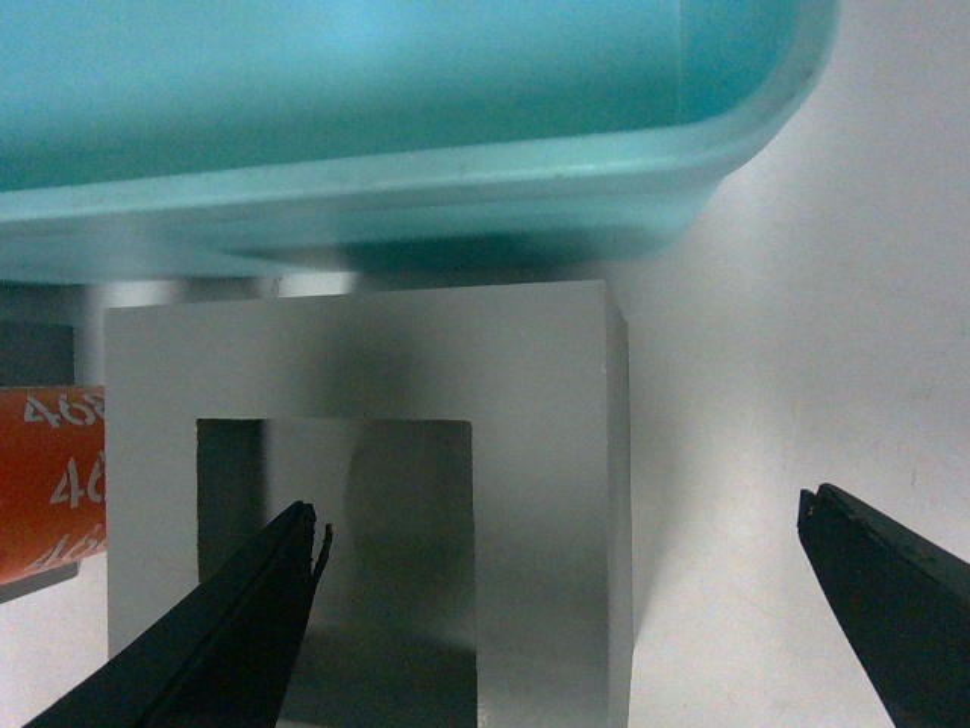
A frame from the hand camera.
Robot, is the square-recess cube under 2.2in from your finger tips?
Yes.
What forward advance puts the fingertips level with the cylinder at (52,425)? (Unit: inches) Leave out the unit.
1.5
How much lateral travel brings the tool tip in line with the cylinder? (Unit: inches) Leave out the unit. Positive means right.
-4.3
